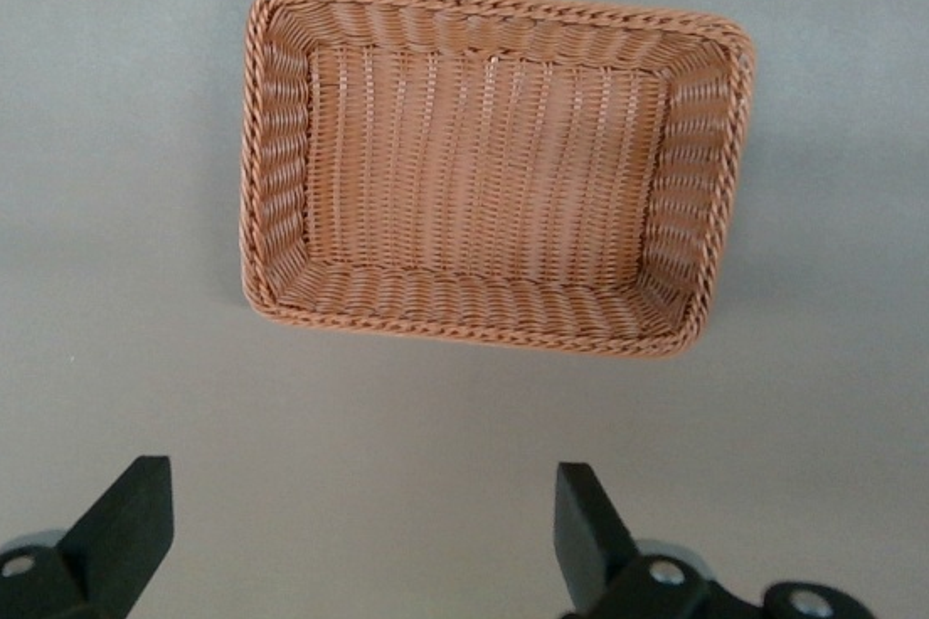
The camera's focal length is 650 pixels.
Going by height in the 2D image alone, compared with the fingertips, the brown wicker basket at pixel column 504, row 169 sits higher.
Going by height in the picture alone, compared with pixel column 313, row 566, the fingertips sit higher.
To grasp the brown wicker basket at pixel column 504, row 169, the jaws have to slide right.
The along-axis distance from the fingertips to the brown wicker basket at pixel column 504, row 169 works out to 0.360 m.
